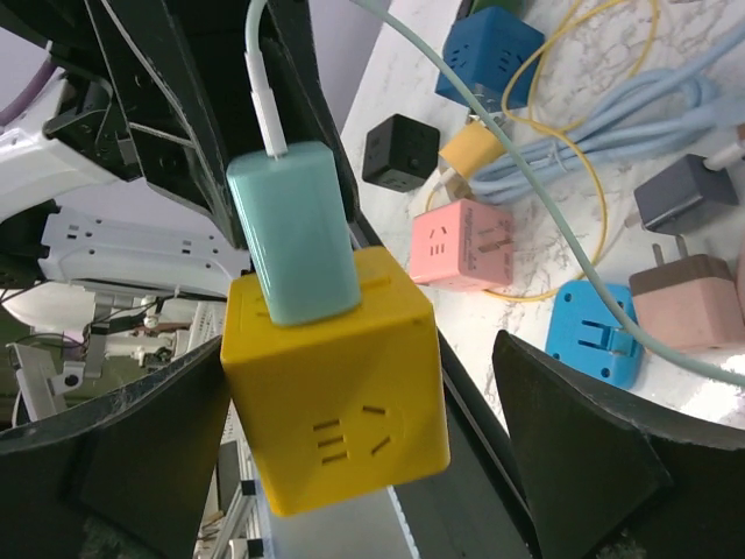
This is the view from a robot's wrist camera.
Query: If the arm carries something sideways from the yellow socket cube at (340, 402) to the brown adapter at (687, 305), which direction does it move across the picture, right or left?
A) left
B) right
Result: B
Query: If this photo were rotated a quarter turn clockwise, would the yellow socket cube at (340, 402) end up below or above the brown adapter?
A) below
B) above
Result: B
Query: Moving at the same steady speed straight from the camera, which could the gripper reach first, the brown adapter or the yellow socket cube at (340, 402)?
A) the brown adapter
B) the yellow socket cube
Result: B
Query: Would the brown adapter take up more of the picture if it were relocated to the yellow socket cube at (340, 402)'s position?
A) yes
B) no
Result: A
